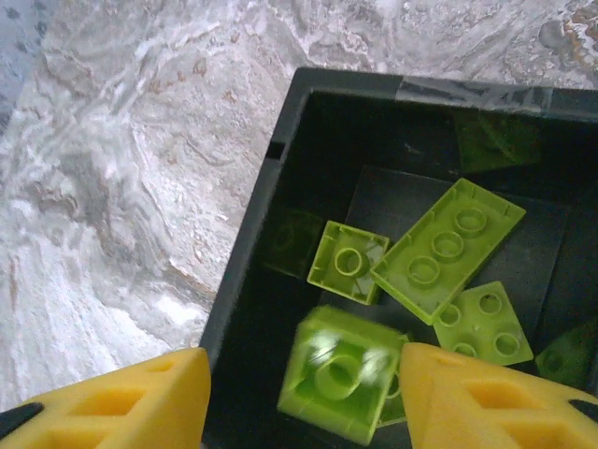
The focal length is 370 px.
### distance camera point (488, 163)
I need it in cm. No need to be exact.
~14 centimetres.

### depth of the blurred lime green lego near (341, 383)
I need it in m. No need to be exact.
~0.14 metres.

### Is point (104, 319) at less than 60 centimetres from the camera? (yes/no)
Yes.

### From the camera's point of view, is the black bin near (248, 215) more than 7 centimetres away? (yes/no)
Yes.

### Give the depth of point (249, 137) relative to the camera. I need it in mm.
~242 millimetres.

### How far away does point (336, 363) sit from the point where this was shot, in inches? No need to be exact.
~5 inches.

